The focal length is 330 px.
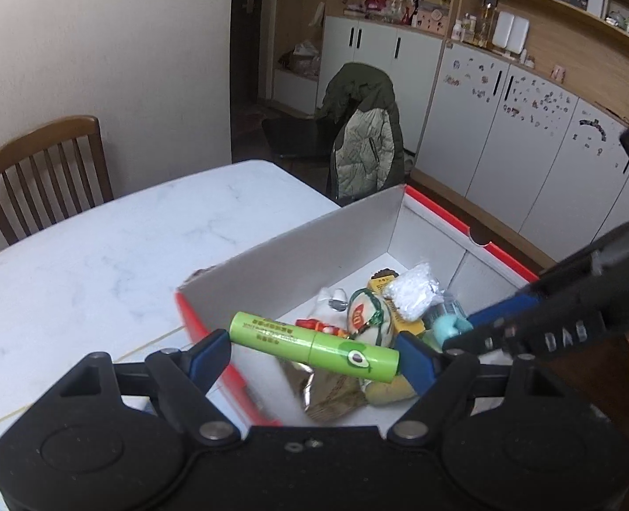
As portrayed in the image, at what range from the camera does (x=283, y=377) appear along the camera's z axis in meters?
0.30

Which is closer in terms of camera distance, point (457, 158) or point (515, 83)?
point (515, 83)

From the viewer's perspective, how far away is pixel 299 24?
2341mm

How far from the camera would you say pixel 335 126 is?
1.53 metres

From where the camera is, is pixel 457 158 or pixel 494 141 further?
pixel 457 158

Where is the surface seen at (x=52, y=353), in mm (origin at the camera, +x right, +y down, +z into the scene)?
(-295, 110, 270)

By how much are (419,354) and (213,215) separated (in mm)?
405

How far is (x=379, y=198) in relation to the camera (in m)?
0.35

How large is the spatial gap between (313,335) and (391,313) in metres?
0.18

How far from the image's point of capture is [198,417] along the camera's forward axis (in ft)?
0.20

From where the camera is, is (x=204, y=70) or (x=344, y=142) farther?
(x=344, y=142)

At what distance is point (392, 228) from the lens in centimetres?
40.8

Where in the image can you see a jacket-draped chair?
(364, 135)

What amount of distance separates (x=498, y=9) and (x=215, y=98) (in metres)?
1.76

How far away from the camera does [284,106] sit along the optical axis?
2802 millimetres

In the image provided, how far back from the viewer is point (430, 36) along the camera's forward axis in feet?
5.00

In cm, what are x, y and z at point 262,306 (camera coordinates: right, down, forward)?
(-5.1, 4.9, 31.3)

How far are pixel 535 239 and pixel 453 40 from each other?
1223 mm

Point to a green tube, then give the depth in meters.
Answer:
(313, 348), 0.142 meters

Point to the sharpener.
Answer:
(450, 326)
